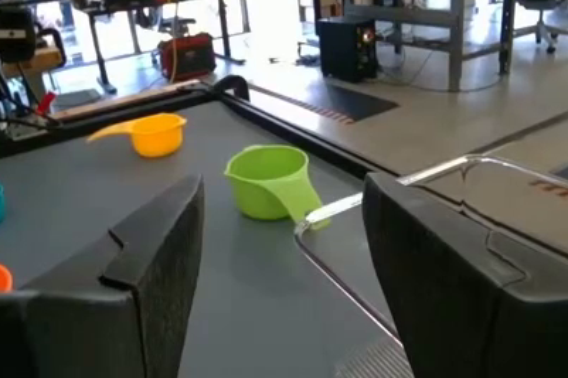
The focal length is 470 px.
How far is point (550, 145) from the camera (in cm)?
259.6
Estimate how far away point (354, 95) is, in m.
3.695
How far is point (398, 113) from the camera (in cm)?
323.2
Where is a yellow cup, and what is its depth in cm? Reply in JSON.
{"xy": [155, 130], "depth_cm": 60.0}
